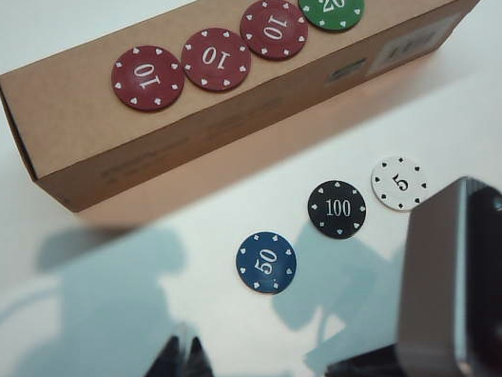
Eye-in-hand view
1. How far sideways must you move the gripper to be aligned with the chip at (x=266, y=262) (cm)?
3.5 right
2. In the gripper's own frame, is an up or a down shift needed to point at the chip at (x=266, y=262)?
down
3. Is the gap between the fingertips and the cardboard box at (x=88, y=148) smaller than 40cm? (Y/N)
Y.
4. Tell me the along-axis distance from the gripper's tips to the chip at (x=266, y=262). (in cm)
15.3
